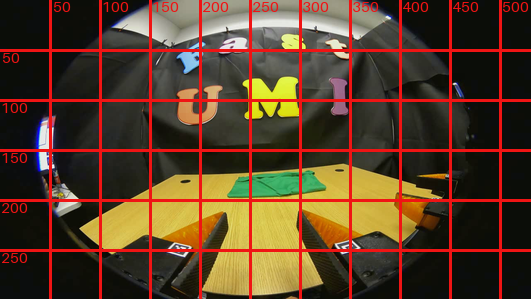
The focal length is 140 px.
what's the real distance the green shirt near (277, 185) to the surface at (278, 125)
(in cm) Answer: Approx. 35.4 centimeters
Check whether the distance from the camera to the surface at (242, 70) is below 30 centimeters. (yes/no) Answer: No
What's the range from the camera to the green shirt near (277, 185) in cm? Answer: Approx. 44.7 centimeters
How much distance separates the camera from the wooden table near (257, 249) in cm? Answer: Approx. 16.4 centimeters
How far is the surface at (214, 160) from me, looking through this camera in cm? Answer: Approx. 69.3 centimeters
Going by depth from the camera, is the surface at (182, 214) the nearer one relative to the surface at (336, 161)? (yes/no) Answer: Yes
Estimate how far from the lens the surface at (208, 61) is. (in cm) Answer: Approx. 56.5 centimeters
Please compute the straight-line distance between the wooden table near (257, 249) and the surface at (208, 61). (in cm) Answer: Approx. 93.7 centimeters
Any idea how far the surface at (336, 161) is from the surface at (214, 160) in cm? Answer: Approx. 71.3 centimeters
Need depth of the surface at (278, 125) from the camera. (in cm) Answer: Approx. 65.8 centimeters
